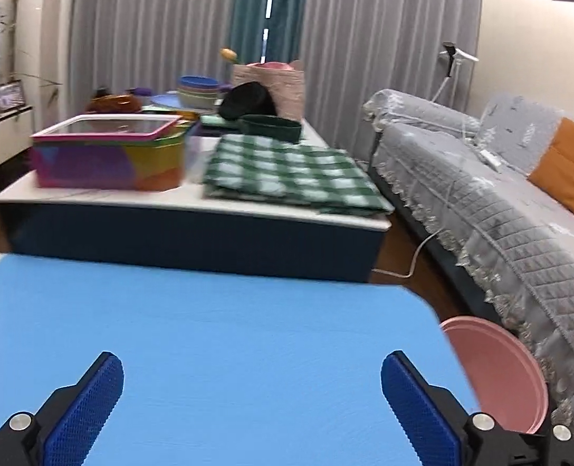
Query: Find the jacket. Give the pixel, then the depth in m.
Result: The camera can't see the jacket from here.
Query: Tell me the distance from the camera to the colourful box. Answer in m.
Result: about 0.374 meters
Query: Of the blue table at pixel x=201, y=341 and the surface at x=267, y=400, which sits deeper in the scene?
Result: the blue table at pixel x=201, y=341
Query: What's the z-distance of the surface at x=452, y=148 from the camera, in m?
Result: about 1.265 meters
